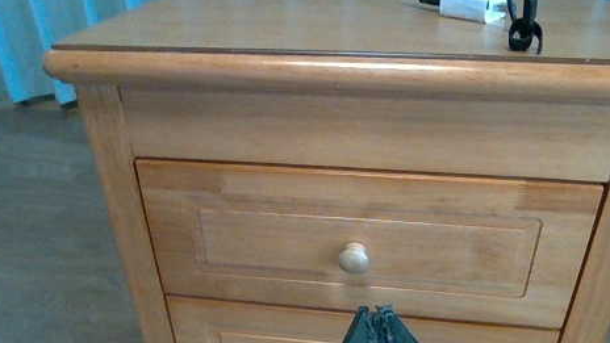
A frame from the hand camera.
how far forward must the claw go to be level with the white plug at x=475, y=5
A rough figure will do.
Answer: 38 cm
Relative to where the hand is now, is the white plug at x=475, y=5 left or right?
Answer: Right
What is the current distance between the fingertips and the drawer at x=354, y=242? A rough figure will do.
Answer: 34 cm
